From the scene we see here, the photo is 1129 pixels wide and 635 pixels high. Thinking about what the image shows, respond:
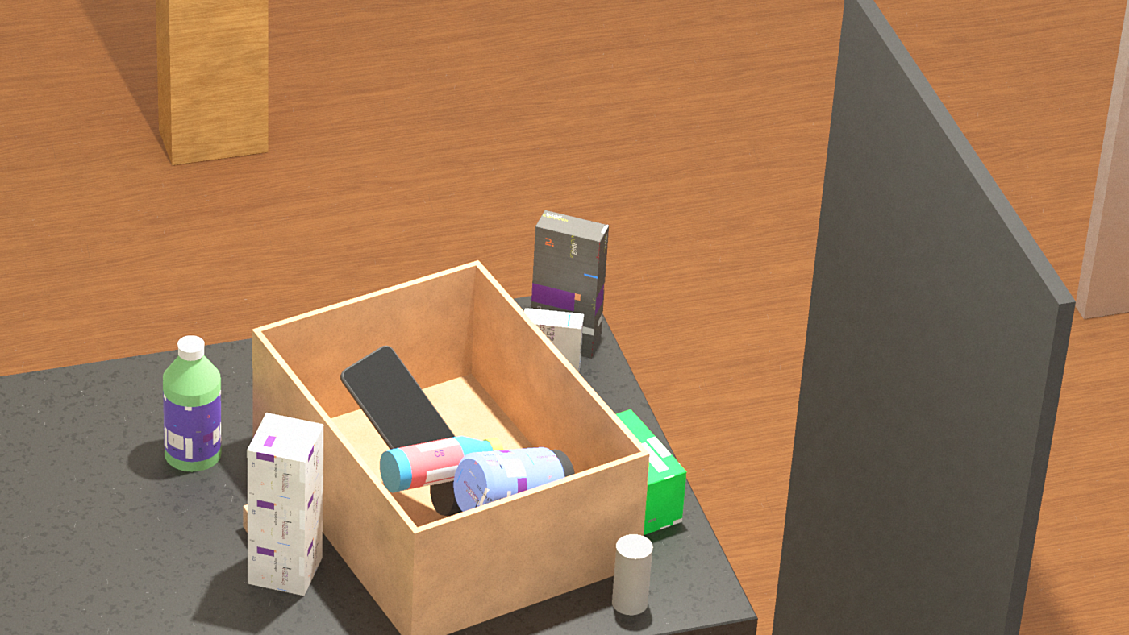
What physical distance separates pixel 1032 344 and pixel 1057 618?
1.357 metres

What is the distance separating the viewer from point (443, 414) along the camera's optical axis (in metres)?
4.424

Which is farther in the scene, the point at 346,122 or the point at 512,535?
the point at 346,122

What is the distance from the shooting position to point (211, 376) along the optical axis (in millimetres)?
4264

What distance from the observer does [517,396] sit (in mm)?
4386

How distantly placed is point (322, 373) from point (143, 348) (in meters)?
1.447

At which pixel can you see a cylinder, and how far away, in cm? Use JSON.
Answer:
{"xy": [632, 574], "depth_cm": 412.7}

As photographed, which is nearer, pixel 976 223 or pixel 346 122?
pixel 976 223

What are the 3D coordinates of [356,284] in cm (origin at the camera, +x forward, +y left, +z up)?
(591.0, 33.4, 5.3)

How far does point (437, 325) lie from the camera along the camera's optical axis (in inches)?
173.65

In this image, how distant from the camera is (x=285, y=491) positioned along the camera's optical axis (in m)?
4.073

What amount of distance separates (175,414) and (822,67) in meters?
2.439

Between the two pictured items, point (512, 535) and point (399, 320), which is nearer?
point (512, 535)

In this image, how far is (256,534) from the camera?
412.4 centimetres

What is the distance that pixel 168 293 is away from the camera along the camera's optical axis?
5.868m

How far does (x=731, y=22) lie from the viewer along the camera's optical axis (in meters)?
6.566

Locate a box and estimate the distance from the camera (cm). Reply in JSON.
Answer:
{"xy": [285, 504], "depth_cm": 408.5}

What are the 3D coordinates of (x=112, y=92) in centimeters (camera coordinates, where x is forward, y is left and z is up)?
(630.2, 77.6, 38.7)

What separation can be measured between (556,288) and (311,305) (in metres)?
1.437
